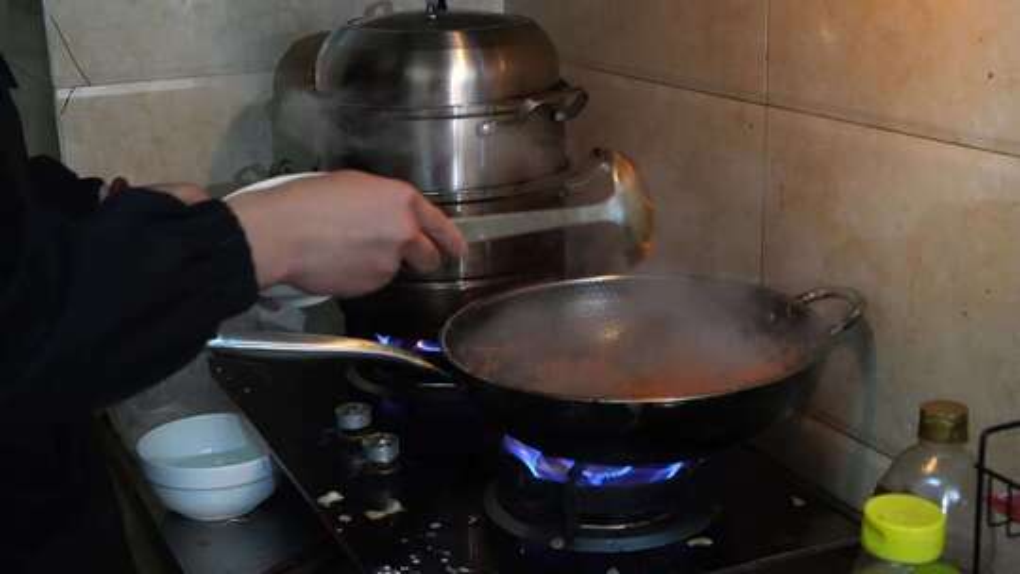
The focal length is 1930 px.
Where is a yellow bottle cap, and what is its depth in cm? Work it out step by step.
Pixel: (903, 529)
Edges: (864, 520), (945, 539)
Size in the image = √((945 - 864)² + (539 - 520)²) = 83 px
Actual size ≈ 5.7 cm
Distance from the camera = focal length · actual size / size in the image = 1930 · 5.7 / 83 = 132.5 cm
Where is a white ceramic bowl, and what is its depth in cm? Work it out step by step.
Pixel: (206, 467)
Edges: (136, 448), (274, 484)
Size in the image = √((274 - 136)² + (484 - 448)²) = 143 px
Actual size ≈ 13.2 cm
Distance from the camera = focal length · actual size / size in the image = 1930 · 13.2 / 143 = 178.2 cm
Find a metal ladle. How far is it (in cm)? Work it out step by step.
Pixel: (607, 210)
Edges: (459, 229), (650, 199)
Size in the image = √((650 - 459)² + (229 - 199)²) = 193 px
Actual size ≈ 17.3 cm
Distance from the camera = focal length · actual size / size in the image = 1930 · 17.3 / 193 = 173.0 cm
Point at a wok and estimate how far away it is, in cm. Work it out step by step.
Pixel: (616, 361)
Edges: (214, 350), (860, 316)
Size in the image = √((860 - 214)² + (350 - 316)²) = 647 px
Actual size ≈ 55.2 cm
Distance from the camera = focal length · actual size / size in the image = 1930 · 55.2 / 647 = 164.7 cm
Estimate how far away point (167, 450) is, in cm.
186.7
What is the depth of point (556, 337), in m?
1.717
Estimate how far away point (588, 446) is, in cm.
148.8
